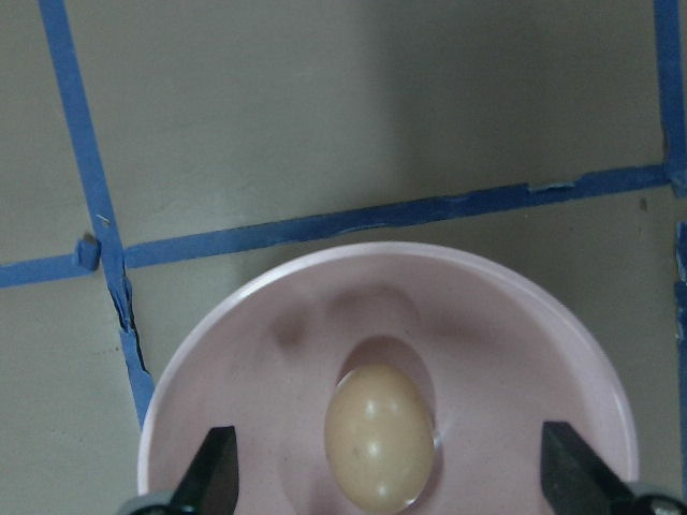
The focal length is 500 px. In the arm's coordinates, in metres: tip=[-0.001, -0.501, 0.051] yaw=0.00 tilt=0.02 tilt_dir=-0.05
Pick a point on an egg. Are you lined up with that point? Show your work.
Egg: pixel (378, 433)
Spot straight below the gripper: (379, 409)
Gap right in the image ≈ -0.001 m
Gap up in the image ≈ -0.008 m
Image right, in the arm's axes = (cos(yaw), sin(yaw)) = (cos(0.00), sin(0.00)) = (1.000, 0.000)
Image up, in the arm's axes = (-sin(yaw), cos(yaw)) = (0.000, 1.000)
Move = gap right × image right + gap up × image up = -0.001 × (1.000, 0.000) + (-0.008) × (0.000, 1.000) = (-0.001, -0.008) m
Goal = tip + move = (-0.001, -0.501) + (-0.001, -0.008) = (-0.002, -0.509) m
Distance to move = √((-0.001)² + (-0.008)²) = 0.008 m
Lined up (within 0.02 m)? 0.008 < 0.02, so yes
